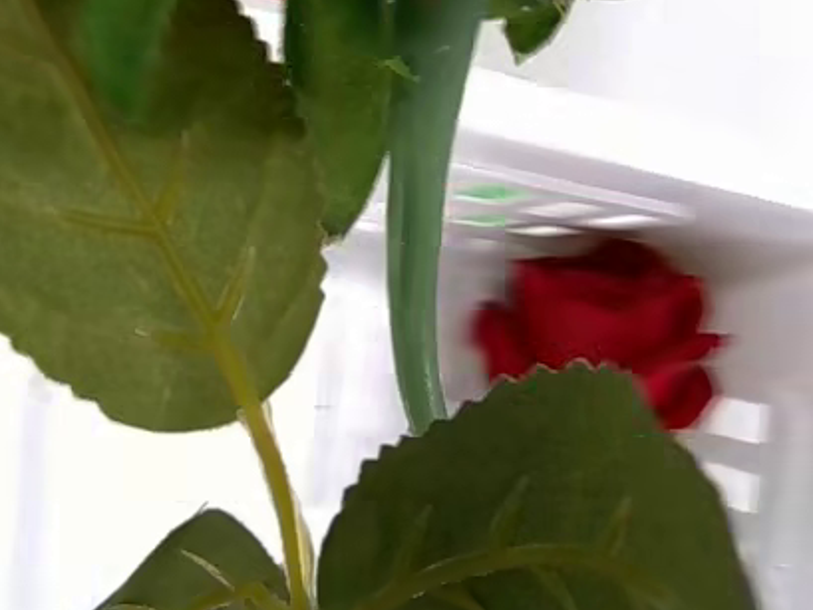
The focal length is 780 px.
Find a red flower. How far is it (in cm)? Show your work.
Position in the image: (625, 303)
Endpoints: (511, 296), (713, 351)
Span in pixels = √((713 − 511)² + (351 − 296)²) = 209 px
True span ≈ 7.8 cm
Distance from the camera = focal length × true span / span in pixels = 780 × 7.8 / 209 = 29.1 cm
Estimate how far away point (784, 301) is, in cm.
27.7
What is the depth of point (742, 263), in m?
0.28
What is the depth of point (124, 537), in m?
0.27
